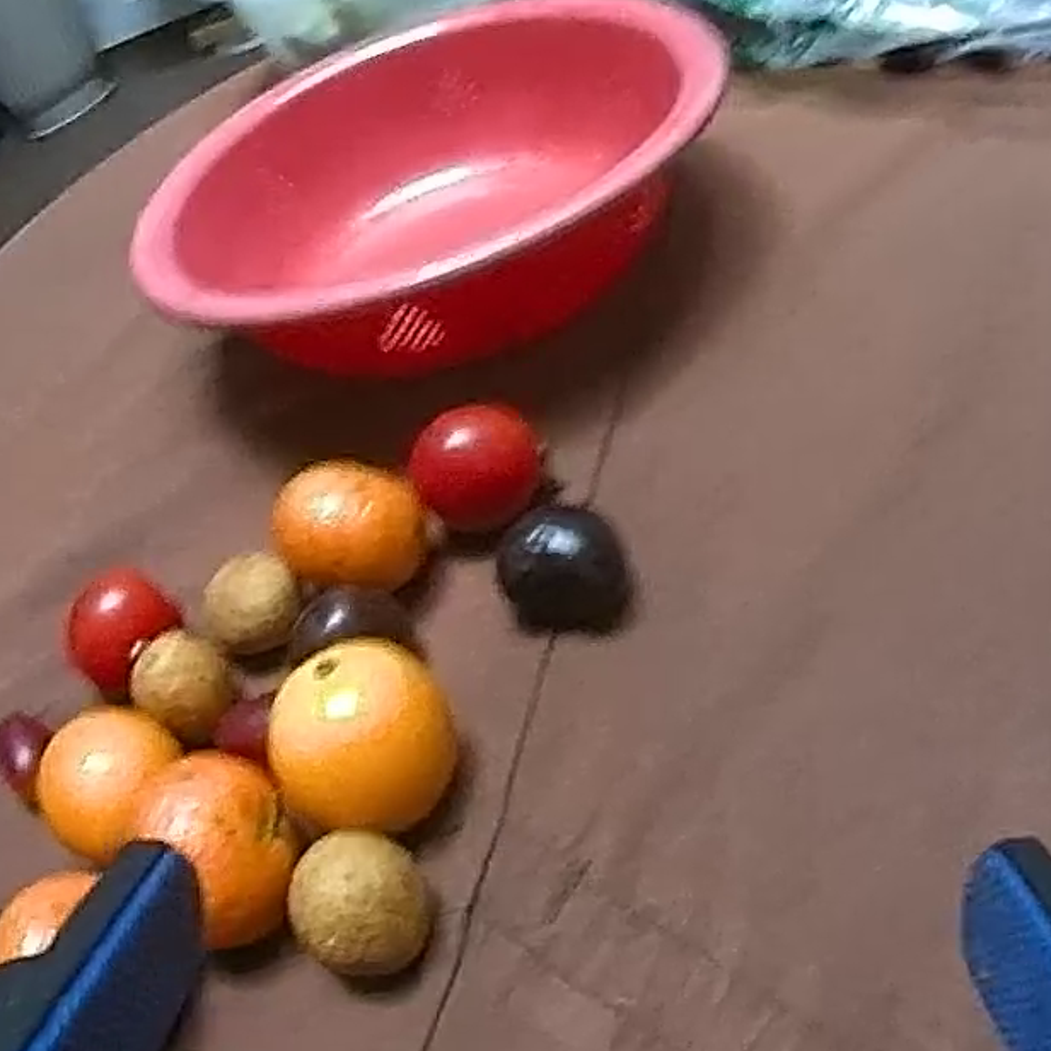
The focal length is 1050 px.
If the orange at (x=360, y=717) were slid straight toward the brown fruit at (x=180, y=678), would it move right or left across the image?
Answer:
Left.
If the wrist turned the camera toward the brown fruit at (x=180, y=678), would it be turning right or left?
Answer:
Left.
